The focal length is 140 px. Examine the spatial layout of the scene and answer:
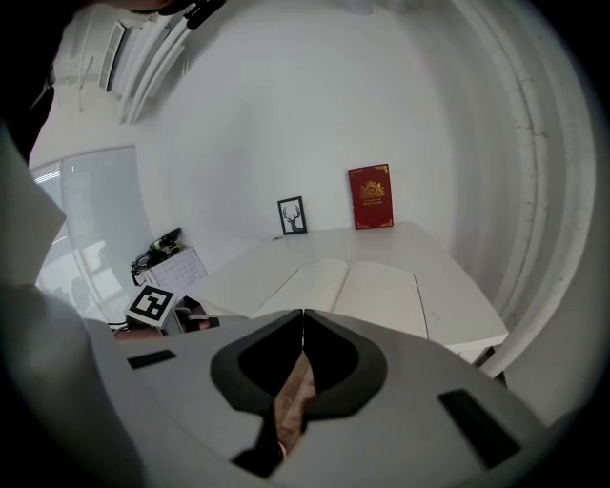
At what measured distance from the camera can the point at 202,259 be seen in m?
1.388

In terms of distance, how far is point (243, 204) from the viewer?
874 mm

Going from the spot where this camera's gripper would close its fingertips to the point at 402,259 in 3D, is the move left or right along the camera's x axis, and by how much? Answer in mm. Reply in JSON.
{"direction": "right", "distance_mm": 249}

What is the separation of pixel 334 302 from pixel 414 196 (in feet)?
1.865

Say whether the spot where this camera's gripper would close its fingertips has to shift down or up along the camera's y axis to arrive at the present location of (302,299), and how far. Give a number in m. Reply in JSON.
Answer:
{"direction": "down", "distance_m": 0.064}

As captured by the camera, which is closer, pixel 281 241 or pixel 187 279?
pixel 281 241

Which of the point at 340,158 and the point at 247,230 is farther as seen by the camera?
the point at 247,230

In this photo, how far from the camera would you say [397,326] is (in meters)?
0.167

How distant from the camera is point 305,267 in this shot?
0.407 meters

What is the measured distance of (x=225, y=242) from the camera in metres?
1.094

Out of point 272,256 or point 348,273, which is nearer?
point 348,273

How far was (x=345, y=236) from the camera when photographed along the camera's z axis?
57.3 centimetres

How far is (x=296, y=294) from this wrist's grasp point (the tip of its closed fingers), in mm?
199

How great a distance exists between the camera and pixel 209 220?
3.542ft

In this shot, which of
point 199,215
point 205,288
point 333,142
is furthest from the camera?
point 199,215

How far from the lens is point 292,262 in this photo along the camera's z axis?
0.458 m

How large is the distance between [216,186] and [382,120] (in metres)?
1.069

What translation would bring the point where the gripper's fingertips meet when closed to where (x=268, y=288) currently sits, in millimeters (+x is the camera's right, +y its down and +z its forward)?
(-87, 63, 237)

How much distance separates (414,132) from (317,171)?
453mm

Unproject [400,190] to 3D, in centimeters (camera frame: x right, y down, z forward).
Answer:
(40.0, -21.8, 52.4)

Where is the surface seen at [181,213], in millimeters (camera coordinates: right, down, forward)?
(-1338, -310, 1251)

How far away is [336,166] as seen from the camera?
0.598m

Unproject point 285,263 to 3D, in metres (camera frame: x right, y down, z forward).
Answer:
(-0.066, 0.071, 0.461)

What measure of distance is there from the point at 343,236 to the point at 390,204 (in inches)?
9.37

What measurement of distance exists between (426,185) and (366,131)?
33.7 centimetres

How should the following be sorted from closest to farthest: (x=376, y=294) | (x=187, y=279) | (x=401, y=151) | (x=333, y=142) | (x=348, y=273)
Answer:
(x=376, y=294) < (x=348, y=273) < (x=401, y=151) < (x=333, y=142) < (x=187, y=279)

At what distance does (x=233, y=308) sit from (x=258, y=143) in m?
0.807
